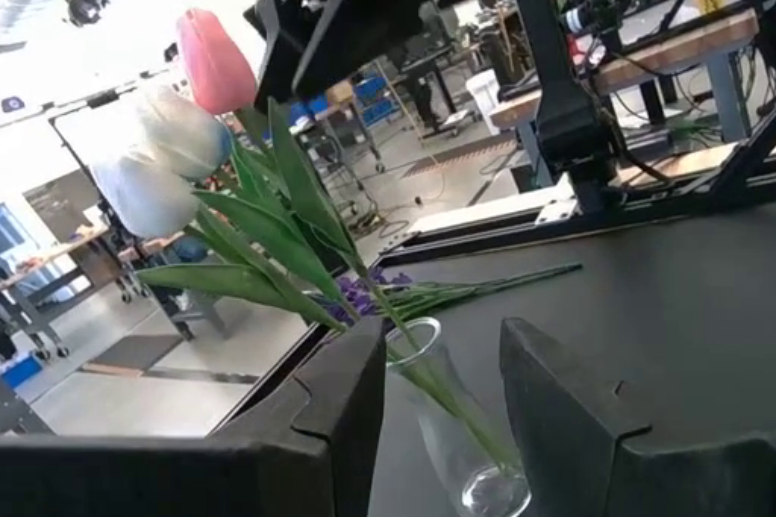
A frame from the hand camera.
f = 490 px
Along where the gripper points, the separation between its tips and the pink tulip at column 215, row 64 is 13.4 centimetres.
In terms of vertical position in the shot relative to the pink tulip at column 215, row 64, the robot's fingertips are further down.
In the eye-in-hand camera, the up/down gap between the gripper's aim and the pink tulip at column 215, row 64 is 6.2 centimetres up.
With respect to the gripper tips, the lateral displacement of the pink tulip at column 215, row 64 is 9.3 centimetres left.
